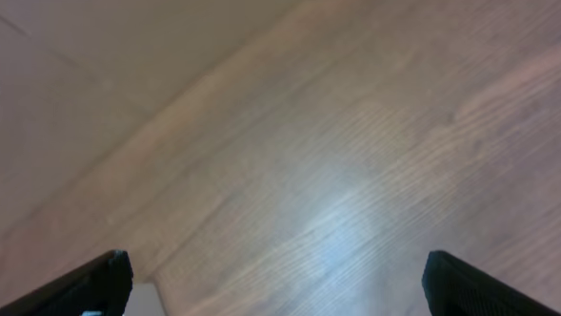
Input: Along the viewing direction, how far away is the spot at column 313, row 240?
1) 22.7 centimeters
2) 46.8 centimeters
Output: 2) 46.8 centimeters
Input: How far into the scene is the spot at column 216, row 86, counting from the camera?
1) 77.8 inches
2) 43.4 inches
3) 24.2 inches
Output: 3) 24.2 inches
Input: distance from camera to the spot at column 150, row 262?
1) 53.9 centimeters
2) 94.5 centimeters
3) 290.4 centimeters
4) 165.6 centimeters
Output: 1) 53.9 centimeters
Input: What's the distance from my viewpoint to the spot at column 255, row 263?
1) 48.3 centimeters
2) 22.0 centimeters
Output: 1) 48.3 centimeters
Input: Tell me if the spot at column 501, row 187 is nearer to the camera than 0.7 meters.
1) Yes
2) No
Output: 1) Yes
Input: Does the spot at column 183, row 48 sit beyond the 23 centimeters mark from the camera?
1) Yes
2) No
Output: 1) Yes
